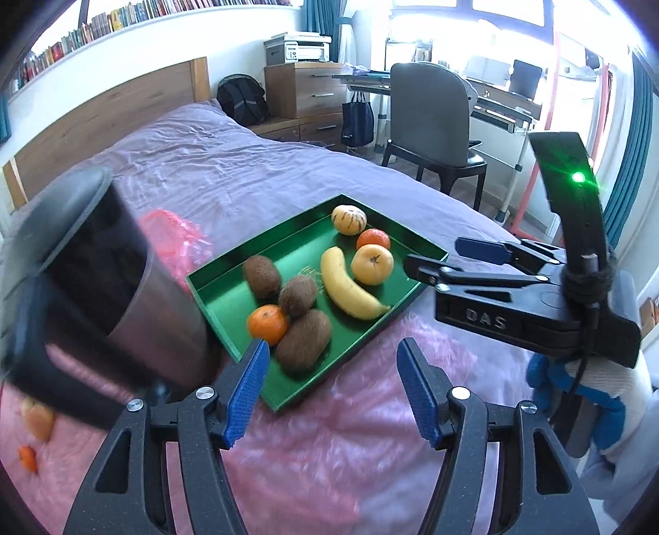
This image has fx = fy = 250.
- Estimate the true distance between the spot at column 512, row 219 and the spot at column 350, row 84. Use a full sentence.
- The distance of the spot at column 512, row 219 from the spot at column 350, row 84 is about 1331 mm.
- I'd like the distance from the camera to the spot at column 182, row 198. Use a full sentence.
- Seen from the camera, the spot at column 182, row 198 lies at a depth of 507 mm.
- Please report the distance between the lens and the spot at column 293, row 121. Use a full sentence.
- From where the picture was taken, the spot at column 293, row 121 is about 1433 mm away.
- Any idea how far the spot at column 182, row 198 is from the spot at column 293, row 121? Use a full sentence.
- The spot at column 182, row 198 and the spot at column 293, row 121 sit about 1260 mm from each other.
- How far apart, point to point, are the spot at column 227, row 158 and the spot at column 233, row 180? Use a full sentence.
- As the crow flies, the spot at column 227, row 158 to the spot at column 233, row 180 is 194 mm.
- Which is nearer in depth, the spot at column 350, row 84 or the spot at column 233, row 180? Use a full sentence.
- Looking at the spot at column 350, row 84 and the spot at column 233, row 180, the camera sits closer to the spot at column 233, row 180.
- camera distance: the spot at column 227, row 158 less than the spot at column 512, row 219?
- yes
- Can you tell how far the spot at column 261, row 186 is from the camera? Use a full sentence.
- The z-distance from the camera to the spot at column 261, row 186 is 517 mm.
